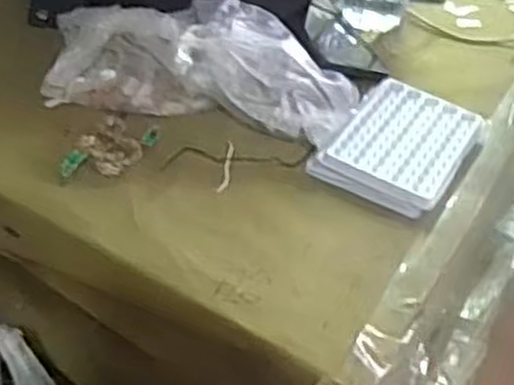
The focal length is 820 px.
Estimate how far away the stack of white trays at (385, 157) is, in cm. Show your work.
Endpoints: (307, 171), (483, 120)
True size ≈ 14.7 cm
Apparent size = sqrt((483 - 307)^2 + (171 - 120)^2) = 183 px
Depth = focal length * true size / apparent size = 820 * 14.7 / 183 = 65.9 cm
